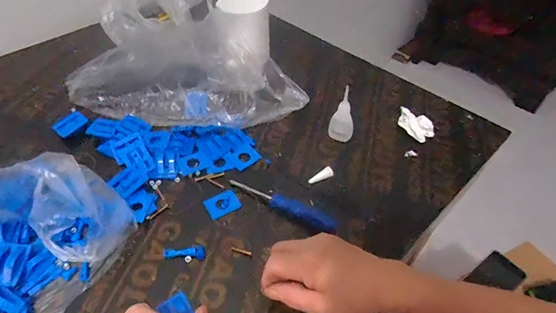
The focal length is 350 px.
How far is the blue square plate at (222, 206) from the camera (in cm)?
46.2
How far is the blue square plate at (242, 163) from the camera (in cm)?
51.6
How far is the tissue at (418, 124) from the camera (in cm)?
54.1
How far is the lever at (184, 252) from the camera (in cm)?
41.3
